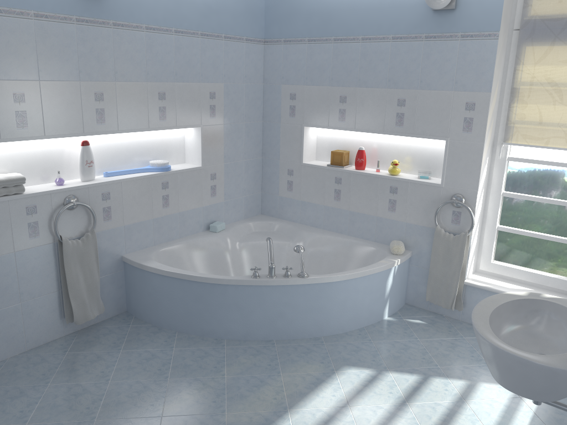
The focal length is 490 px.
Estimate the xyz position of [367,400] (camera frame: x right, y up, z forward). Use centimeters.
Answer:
(47, -105, 274)

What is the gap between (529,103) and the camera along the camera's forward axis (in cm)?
327

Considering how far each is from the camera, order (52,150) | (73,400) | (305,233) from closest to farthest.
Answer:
(73,400), (52,150), (305,233)

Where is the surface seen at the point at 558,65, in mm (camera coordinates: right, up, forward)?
(1755, 940, 3129)

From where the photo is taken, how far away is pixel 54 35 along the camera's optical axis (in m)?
2.90

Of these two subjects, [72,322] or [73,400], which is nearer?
[73,400]

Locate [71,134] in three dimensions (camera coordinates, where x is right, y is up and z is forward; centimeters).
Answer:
(-133, 49, 308)

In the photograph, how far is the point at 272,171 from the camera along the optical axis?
4553 mm

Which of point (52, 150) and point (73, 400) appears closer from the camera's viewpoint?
point (73, 400)

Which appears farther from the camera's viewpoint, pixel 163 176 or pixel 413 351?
pixel 163 176

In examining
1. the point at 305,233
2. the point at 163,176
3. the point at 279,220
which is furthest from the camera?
the point at 279,220

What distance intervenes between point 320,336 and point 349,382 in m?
0.54

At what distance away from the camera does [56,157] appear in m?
3.24

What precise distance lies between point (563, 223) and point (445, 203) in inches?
30.4

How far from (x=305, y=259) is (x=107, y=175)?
1.72 meters

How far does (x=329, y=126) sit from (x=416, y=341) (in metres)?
1.82

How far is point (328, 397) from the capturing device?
2.76 m

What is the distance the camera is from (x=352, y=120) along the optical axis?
3933 mm

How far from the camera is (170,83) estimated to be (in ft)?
11.9

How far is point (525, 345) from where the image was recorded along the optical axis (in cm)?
197

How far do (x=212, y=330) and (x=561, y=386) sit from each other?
2.22 meters

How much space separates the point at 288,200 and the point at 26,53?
241 centimetres

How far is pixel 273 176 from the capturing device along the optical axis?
4.55 meters
